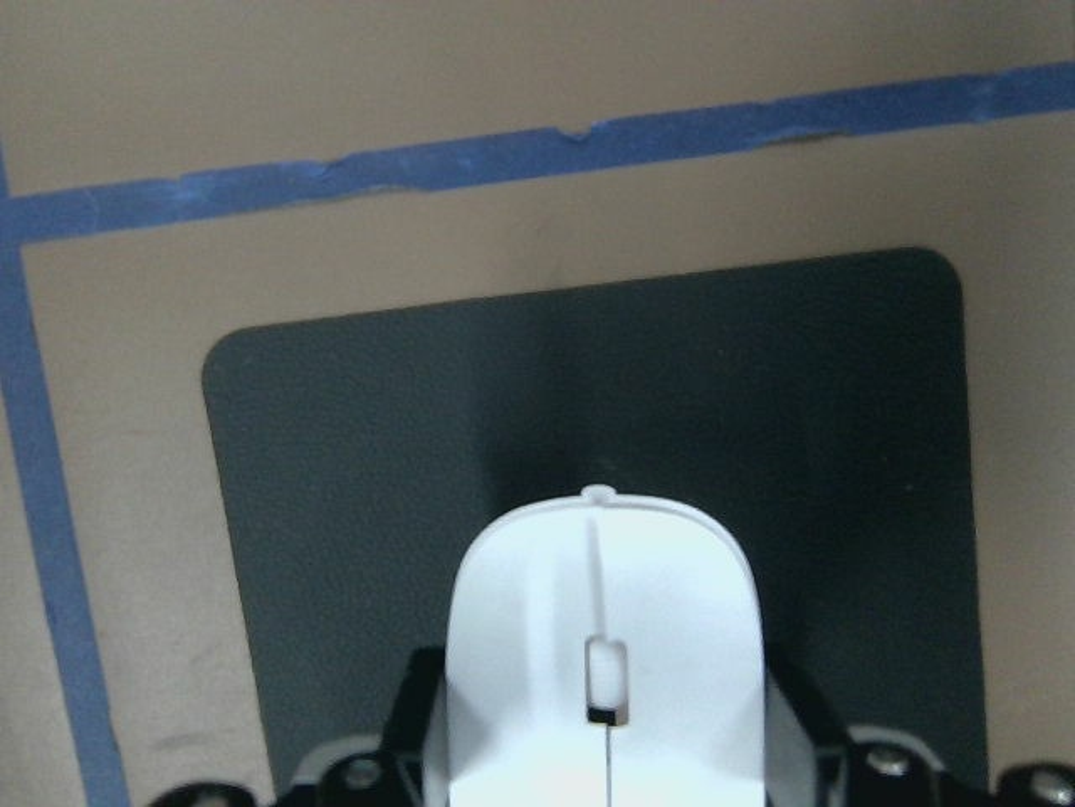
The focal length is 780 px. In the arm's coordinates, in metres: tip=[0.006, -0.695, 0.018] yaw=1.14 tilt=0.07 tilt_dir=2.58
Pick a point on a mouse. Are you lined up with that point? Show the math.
Mouse: pixel (598, 656)
Spot straight below the gripper: (598, 684)
Gap right in the picture ~ -0.001 m
Gap up in the picture ~ 0.015 m
Picture right, in the arm's axes = (cos(yaw), sin(yaw)) = (cos(1.14), sin(1.14)) = (0.418, 0.909)
Picture up, in the arm's axes = (-sin(yaw), cos(yaw)) = (-0.909, 0.418)
Move = gap right * picture right + gap up * picture up = -0.001 * (0.418, 0.909) + 0.015 * (-0.909, 0.418) = (-0.014, 0.005) m
Goal = tip + move = (0.006, -0.695) + (-0.014, 0.005) = (-0.008, -0.690) m
Distance to move = sqrt((-0.014)**2 + 0.005**2) = 0.015 m
Lined up (within 0.02 m)? 0.015 < 0.02, so yes
